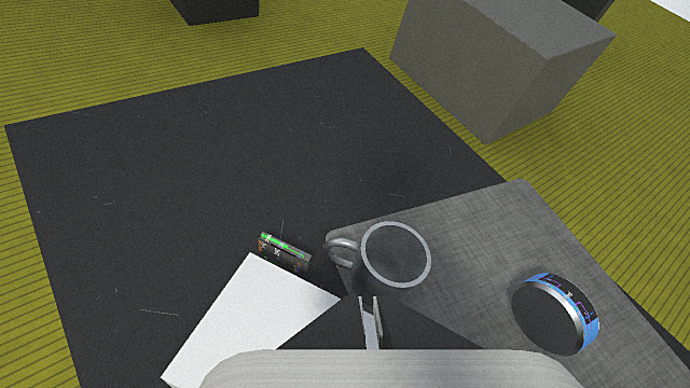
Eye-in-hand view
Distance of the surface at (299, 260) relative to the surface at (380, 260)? 4.3 in.
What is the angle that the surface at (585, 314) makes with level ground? 20 degrees.
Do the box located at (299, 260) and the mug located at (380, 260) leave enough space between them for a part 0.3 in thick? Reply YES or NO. YES.
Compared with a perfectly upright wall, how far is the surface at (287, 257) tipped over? 1 degree.
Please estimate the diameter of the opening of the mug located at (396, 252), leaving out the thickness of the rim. 2.6 in.
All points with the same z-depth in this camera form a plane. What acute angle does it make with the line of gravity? 51 degrees.
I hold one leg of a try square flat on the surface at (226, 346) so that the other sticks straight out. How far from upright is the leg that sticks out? 0 degrees.
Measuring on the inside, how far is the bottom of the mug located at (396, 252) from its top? 2.8 in.
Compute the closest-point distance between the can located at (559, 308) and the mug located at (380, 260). 4.8 in.
